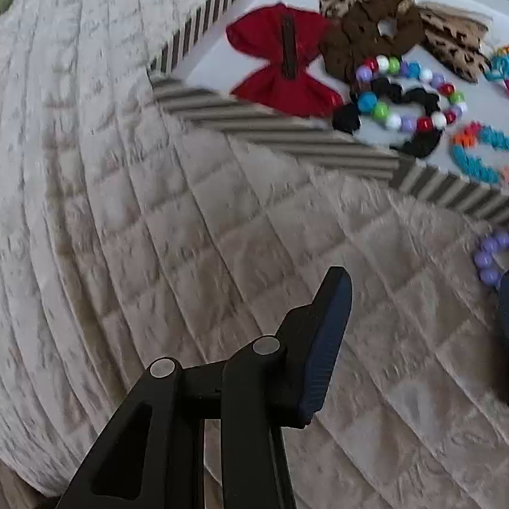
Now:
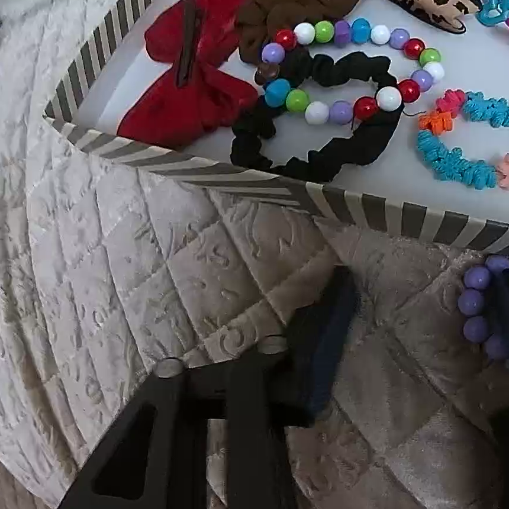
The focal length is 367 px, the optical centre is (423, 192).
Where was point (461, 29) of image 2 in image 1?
[475, 81]
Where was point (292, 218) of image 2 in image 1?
[370, 187]
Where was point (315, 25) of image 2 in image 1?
[388, 59]
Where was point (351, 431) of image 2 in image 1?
[414, 331]
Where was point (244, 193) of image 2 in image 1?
[339, 165]
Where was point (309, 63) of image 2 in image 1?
[386, 86]
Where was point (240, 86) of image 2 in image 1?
[328, 90]
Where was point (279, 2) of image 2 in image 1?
[364, 38]
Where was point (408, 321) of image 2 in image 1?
[447, 260]
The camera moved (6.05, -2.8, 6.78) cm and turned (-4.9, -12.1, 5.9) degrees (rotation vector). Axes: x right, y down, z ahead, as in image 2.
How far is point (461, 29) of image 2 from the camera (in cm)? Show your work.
Match in image 1: (475, 81)
Lens distortion: too large to triangulate
Depth by eye: about 16.5 cm
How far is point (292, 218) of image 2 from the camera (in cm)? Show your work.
Match in image 1: (370, 187)
Lens distortion: too large to triangulate
Depth by eye: about 12.8 cm
